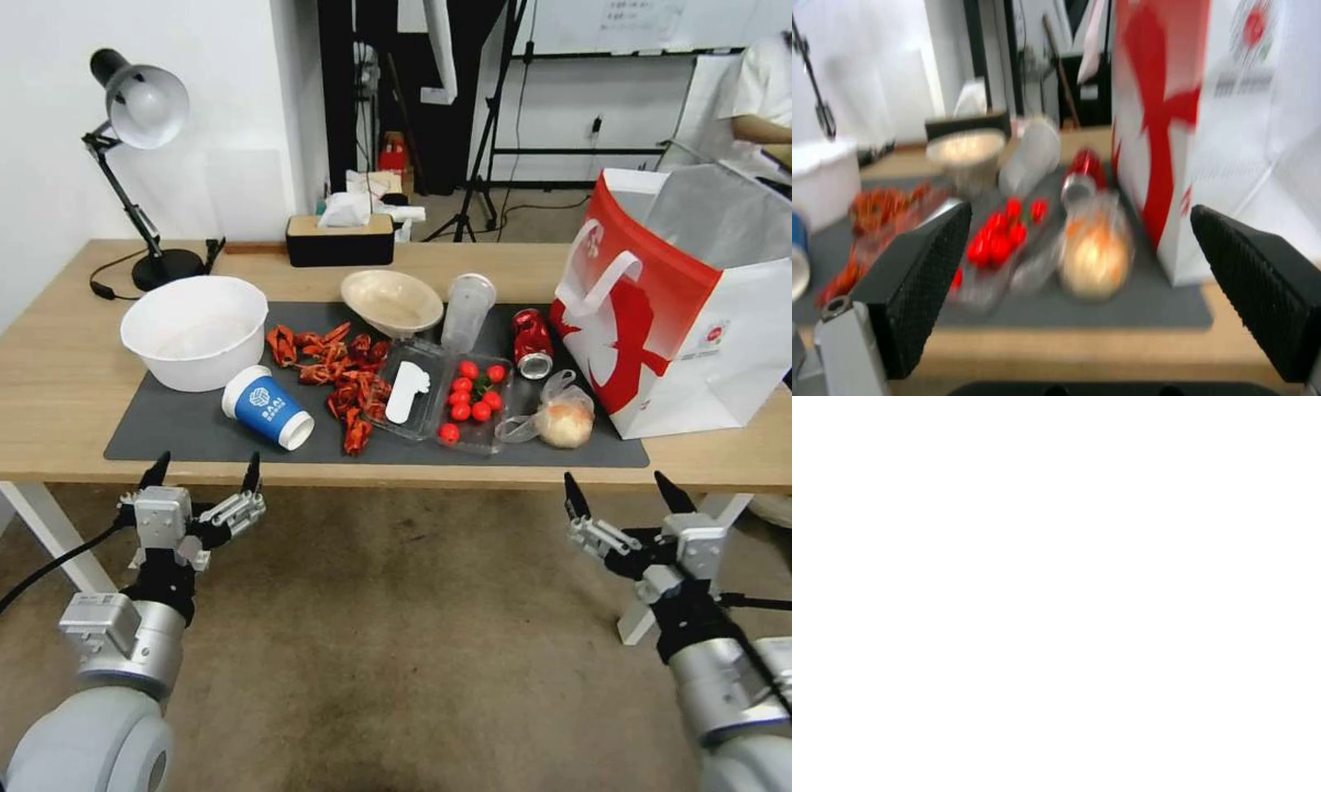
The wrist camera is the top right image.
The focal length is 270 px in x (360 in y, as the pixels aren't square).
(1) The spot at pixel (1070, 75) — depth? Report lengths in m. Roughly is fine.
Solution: ~2.70 metres.
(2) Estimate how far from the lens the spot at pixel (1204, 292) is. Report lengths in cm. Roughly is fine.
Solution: ~28 centimetres.
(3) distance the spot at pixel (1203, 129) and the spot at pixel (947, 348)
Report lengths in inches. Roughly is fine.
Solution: ~12 inches.
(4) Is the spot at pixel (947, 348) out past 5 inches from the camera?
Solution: Yep.
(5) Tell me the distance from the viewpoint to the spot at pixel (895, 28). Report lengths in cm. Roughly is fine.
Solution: ~80 centimetres.
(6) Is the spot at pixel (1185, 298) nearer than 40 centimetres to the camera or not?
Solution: Yep.
